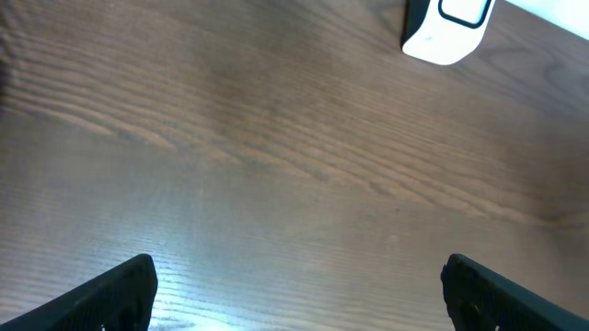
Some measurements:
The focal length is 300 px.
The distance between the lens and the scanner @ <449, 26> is 0.365 m.
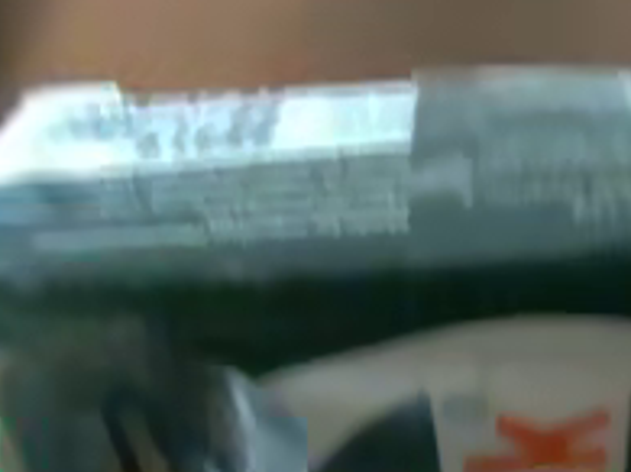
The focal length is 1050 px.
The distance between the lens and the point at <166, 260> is 0.054 m.
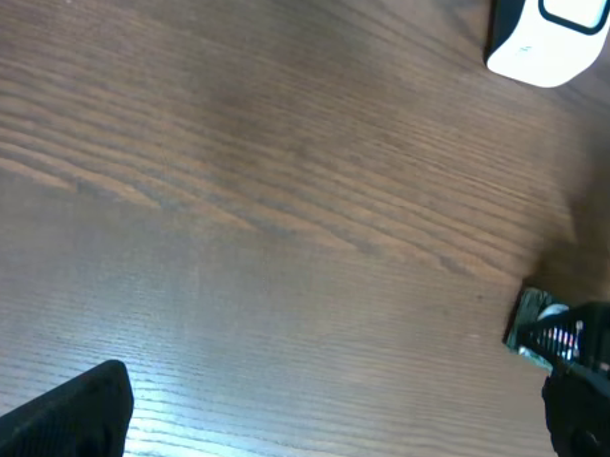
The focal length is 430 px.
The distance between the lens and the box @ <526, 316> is 0.387 m.
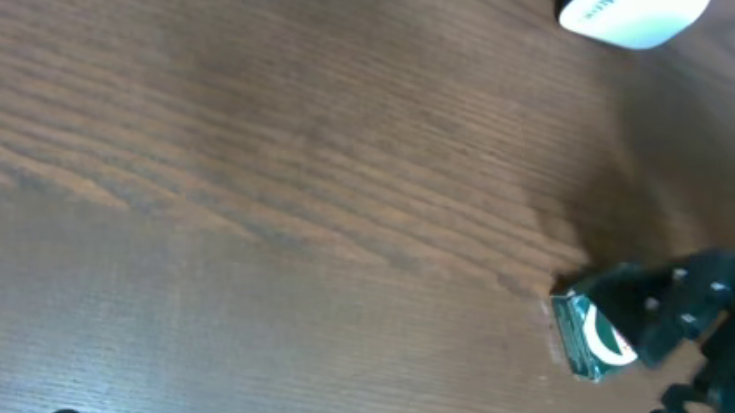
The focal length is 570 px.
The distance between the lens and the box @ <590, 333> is 0.374 m.
